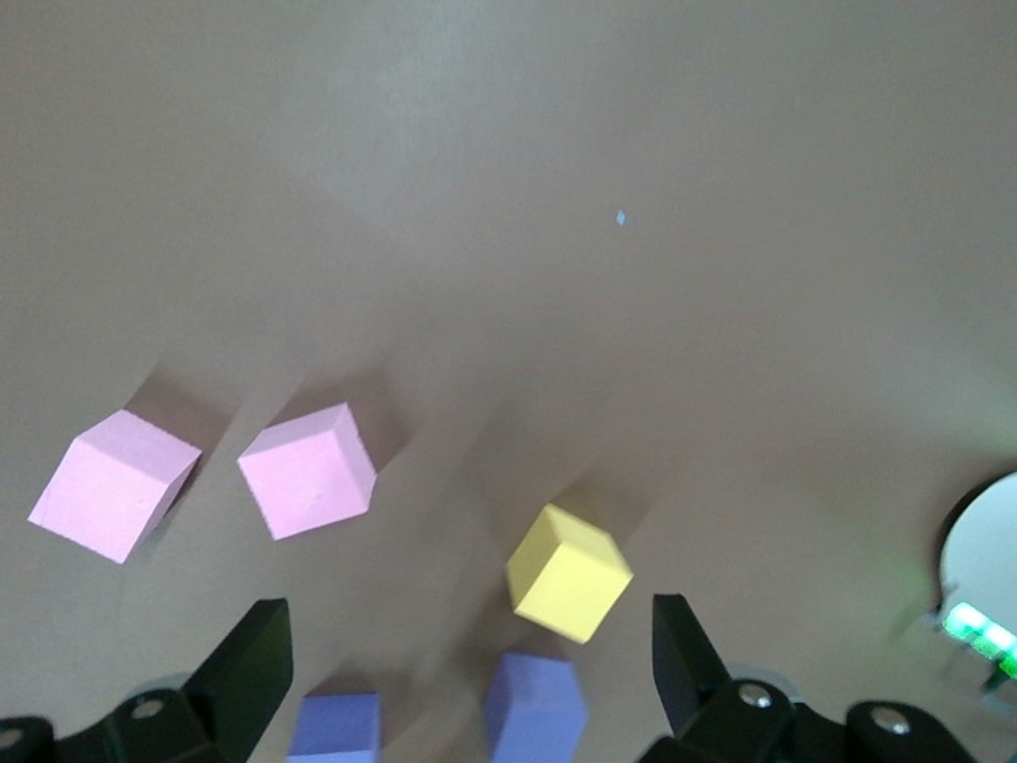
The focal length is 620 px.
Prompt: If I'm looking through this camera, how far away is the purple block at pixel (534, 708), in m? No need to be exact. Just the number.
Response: 0.45

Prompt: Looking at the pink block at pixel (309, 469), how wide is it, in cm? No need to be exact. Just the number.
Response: 8

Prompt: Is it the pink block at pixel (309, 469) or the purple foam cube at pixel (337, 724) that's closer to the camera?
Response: pink block

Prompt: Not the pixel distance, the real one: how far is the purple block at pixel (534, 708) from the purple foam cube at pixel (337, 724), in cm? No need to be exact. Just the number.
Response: 15

